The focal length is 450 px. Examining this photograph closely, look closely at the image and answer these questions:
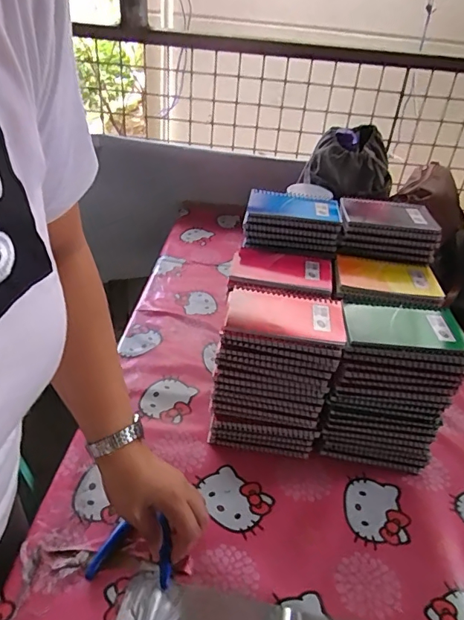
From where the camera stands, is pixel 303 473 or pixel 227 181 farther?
pixel 227 181

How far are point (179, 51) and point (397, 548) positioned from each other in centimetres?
102.5

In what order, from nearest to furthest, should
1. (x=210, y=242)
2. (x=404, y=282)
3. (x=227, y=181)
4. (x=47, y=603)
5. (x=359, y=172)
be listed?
(x=47, y=603), (x=404, y=282), (x=359, y=172), (x=210, y=242), (x=227, y=181)

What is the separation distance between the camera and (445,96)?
3.394 ft

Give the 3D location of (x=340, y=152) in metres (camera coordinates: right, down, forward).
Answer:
(0.226, -0.328, 0.937)

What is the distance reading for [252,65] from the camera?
101.6 centimetres

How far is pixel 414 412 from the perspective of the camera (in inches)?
21.18

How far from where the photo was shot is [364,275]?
614 millimetres

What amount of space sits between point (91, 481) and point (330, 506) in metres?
0.29

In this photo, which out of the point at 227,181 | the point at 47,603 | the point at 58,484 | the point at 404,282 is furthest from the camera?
the point at 227,181

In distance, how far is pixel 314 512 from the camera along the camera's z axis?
0.54 metres

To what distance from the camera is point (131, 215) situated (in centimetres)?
119.9

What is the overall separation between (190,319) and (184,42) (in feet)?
2.09

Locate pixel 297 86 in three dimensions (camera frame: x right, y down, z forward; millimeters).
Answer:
(152, -521, 1042)

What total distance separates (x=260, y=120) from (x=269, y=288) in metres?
0.68

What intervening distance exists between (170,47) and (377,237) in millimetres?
693

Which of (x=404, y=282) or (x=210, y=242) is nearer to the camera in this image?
(x=404, y=282)

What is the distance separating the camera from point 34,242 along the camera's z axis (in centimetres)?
24.5

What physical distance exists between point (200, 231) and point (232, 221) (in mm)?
110

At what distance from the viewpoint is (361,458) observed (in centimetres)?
59.4

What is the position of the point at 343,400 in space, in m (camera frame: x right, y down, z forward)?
(0.132, 0.107, 0.540)

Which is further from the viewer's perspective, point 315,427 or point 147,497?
point 315,427

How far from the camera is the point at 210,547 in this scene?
494mm
